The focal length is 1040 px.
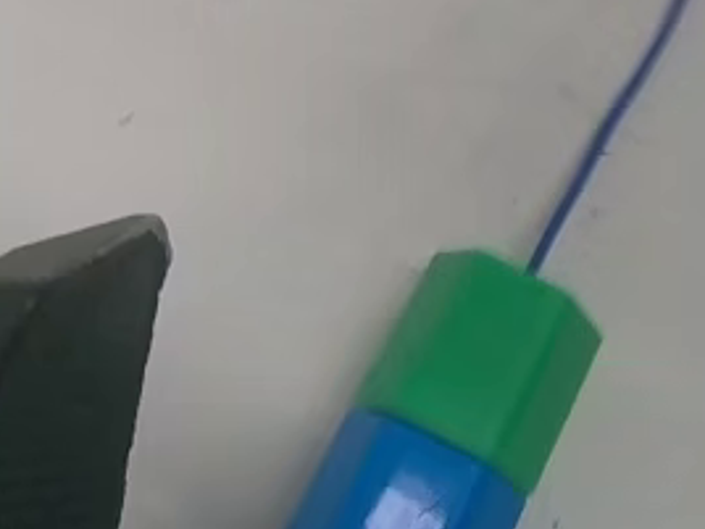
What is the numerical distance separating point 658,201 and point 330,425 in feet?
0.232

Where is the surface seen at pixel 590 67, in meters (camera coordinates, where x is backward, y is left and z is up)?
(-0.193, -0.045, 0.038)

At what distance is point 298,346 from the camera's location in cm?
18.5

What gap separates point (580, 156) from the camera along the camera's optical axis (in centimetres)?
18.9

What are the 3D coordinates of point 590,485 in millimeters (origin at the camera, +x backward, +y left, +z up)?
(-173, -39, -36)

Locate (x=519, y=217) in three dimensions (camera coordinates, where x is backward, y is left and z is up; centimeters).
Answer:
(-18.7, -3.0, 0.9)

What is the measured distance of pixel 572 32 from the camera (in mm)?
195

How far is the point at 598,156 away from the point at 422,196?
3.3 cm

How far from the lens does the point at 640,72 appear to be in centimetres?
19.1

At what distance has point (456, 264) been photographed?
0.169 m

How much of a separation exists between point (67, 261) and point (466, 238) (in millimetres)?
111

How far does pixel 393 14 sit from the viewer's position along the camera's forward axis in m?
0.199

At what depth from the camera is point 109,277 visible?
3.53 inches

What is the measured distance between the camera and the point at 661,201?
0.605ft

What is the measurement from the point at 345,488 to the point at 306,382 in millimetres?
30

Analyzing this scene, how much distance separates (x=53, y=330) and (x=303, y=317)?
108mm

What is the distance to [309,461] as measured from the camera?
7.20 inches
